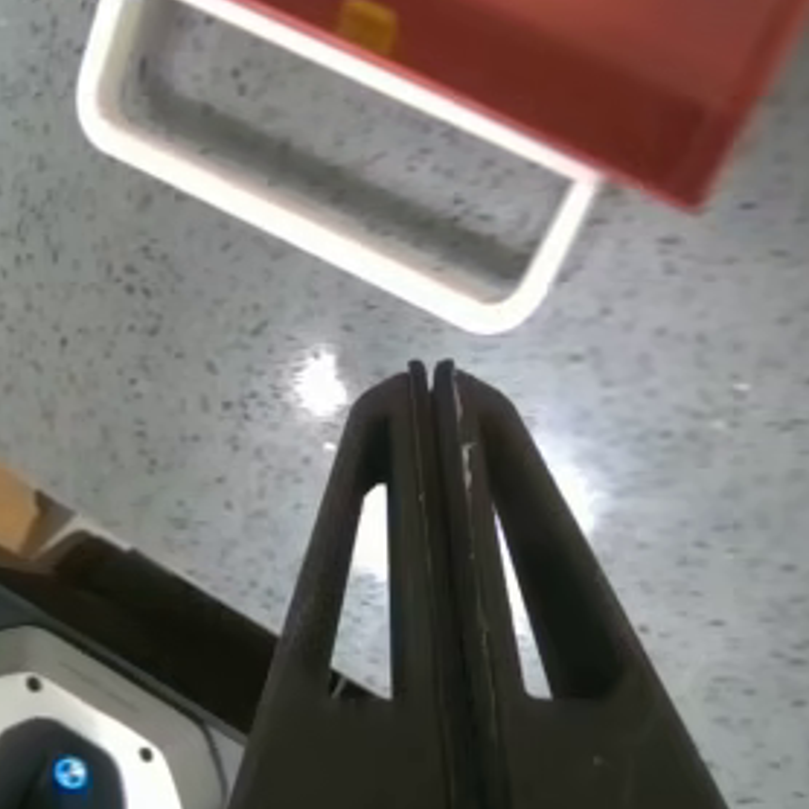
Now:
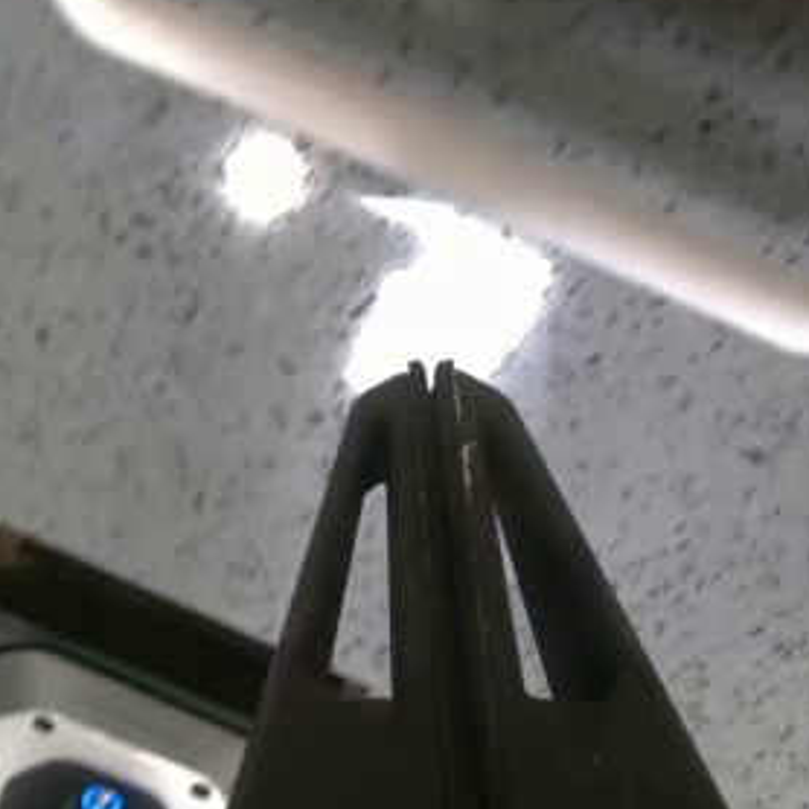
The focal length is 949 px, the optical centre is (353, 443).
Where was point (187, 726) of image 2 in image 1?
[141, 697]
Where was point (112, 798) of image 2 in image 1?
[78, 757]
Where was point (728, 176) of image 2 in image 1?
[470, 249]
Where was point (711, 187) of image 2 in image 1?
[460, 256]
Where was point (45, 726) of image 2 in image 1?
[34, 685]
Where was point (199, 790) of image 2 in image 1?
[145, 752]
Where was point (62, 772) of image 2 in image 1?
[42, 730]
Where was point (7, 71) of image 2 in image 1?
[62, 178]
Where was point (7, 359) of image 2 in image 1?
[40, 359]
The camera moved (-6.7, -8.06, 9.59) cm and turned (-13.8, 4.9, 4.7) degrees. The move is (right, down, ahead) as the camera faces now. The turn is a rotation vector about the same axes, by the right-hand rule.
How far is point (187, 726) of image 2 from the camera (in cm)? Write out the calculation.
Same point in image 1: (141, 697)
Lens distortion: small
Corrected for the turn = (141, 697) rotated by (13.8, -4.9, -4.7) degrees = (75, 485)
Shift in y = 485 − 726 = -241 px
Pixels from centre = 485 − 443 = 42 px
Depth = (focal length × move down − pixels from centre × move ahead) / shift = (949 × (-8.06) − 42 × 9.59) / (-241) = (-7648.94 − 402.78) / (-241) = -8051.72 / (-241) = 33.4 cm
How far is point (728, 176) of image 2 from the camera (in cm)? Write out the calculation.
Same point in image 1: (470, 249)
Lens distortion: small
Corrected for the turn = (470, 249) rotated by (13.8, -4.9, -4.7) degrees = (367, -11)
Shift in x = 367 − 728 = -361 px
Pixels from centre = 367 − 353 = 14 px
Depth = (focal length × move right − pixels from centre × move ahead) / shift = (949 × (-6.7) − 14 × 9.59) / (-361) = (-6358.3 − 134.26) / (-361) = -6492.56 / (-361) = 18.0 cm
